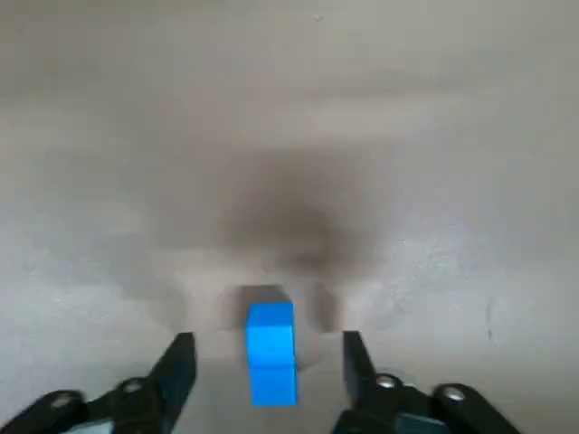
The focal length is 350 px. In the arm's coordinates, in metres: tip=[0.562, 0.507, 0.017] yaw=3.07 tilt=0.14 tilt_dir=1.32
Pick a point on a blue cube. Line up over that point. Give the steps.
Blue cube: pixel (272, 357)
Spot straight below the gripper: (271, 341)
Error right in the image: about 0.002 m
Error up in the image: about 0.004 m
Image right, in the arm's axes = (cos(yaw), sin(yaw)) = (cos(3.07), sin(3.07)) = (-0.997, 0.072)
Image up, in the arm's axes = (-sin(yaw), cos(yaw)) = (-0.072, -0.997)
Move = error right * image right + error up * image up = 0.002 * (-0.997, 0.072) + 0.004 * (-0.072, -0.997) = (-0.002, -0.004) m
Target = tip + move = (0.562, 0.507) + (-0.002, -0.004) = (0.560, 0.503) m
Distance to move = sqrt((-0.002)^2 + (-0.004)^2) = 0.004 m
Lined up before the move (within 0.02 m)? 0.004 < 0.02, so yes
